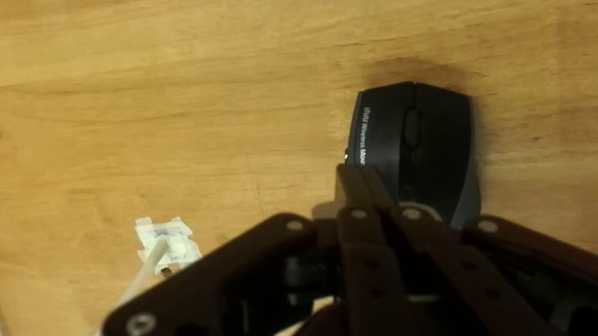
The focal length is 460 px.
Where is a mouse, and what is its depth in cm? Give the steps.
Position in the image: (436, 128)
Edge pixels: (349, 137), (477, 163)
Size in pixels = √((477 − 349)² + (163 − 137)²) = 131 px
True size ≈ 6.6 cm
Distance = focal length × true size / size in pixels = 460 × 6.6 / 131 = 23.2 cm
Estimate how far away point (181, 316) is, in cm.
8.8
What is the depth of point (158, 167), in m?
0.297
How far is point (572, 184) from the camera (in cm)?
23.2
